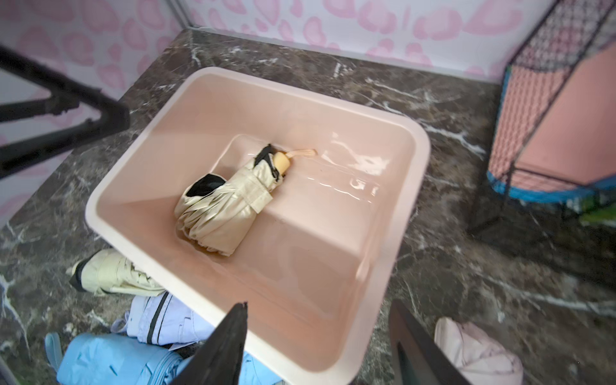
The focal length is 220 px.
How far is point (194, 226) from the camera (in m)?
0.278
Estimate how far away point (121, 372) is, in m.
0.255
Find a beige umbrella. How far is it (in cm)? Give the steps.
Position in the image: (219, 206)
Opposite edges: (193, 240), (271, 146)
Size in the image = sqrt((271 - 193)^2 + (240 - 146)^2) = 122 px
True size: about 15.6 cm
Distance = focal length * true size / size in the image = 220 * 15.6 / 122 = 28.1 cm
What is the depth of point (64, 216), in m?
0.414
